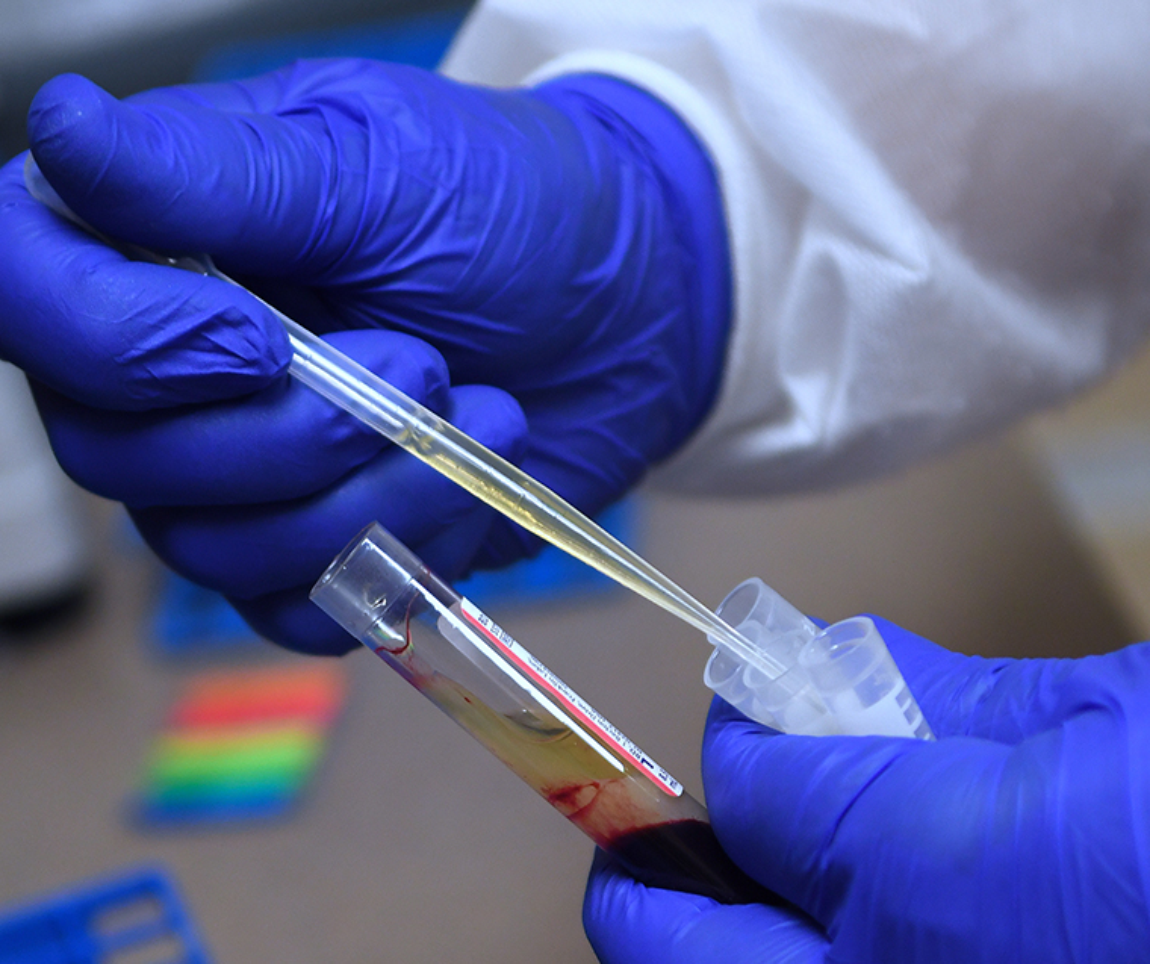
How wide is the test tube at (x=525, y=719) where the fingers would close on it? The test tube at (x=525, y=719) is approximately 0.015 m in width.
What's the physical length of the clear plastic pipette at (x=454, y=451)? The true length of the clear plastic pipette at (x=454, y=451), not its pixel size, is 0.154 m.
Along the viewing direction, how far away is the clear plastic pipette at (x=454, y=451)? Seen from the camera, the clear plastic pipette at (x=454, y=451) lies at a depth of 0.284 m.
Say how far the clear plastic pipette at (x=454, y=451) is from the test tube at (x=525, y=719). The 3D distance between the clear plastic pipette at (x=454, y=451) and the test tube at (x=525, y=719) comes to 0.048 m.
